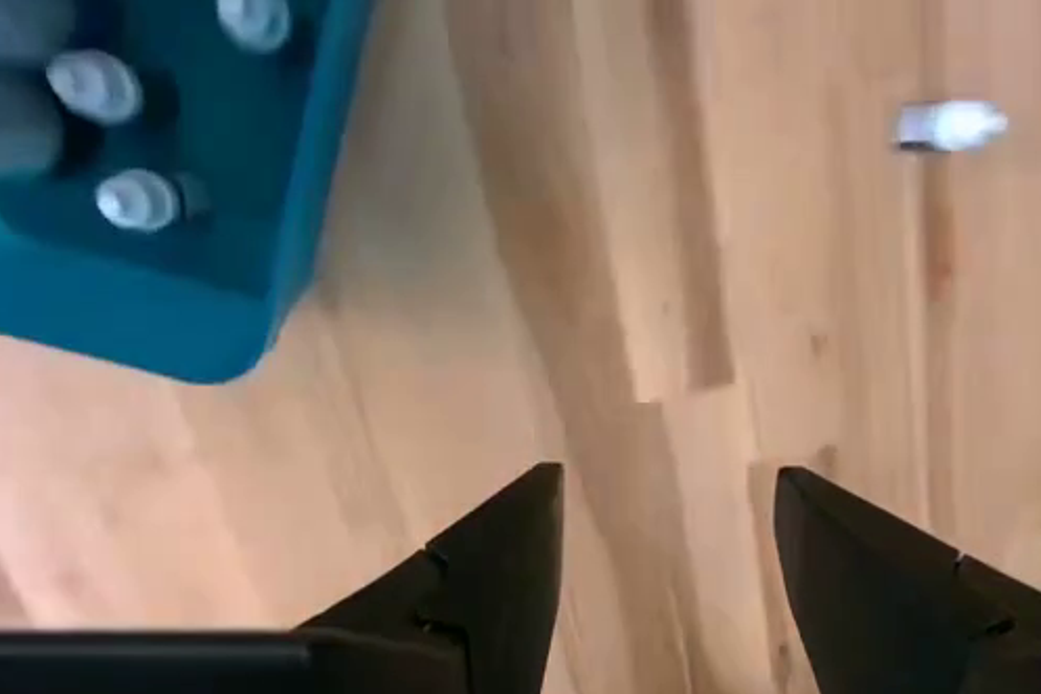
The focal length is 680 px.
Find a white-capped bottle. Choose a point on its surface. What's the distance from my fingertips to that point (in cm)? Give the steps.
Where the fingertips would meet: pixel (683, 502), depth ≈ 11.0 cm
White-capped bottle: pixel (147, 200), depth ≈ 20.6 cm
Ahead = object depth − fingertip depth = 20.6 − 11.0 = 9.6 cm
Right of the fingertips ≈ -15.5 cm
Down from the fingertips ≈ -7.5 cm
Total distance = √(ahead² + right² + down²) = √(9.6² + (-15.5)² + (-7.5)²) = 19.7 cm
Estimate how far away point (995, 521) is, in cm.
33.5
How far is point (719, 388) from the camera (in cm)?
29.4
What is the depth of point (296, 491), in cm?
28.0
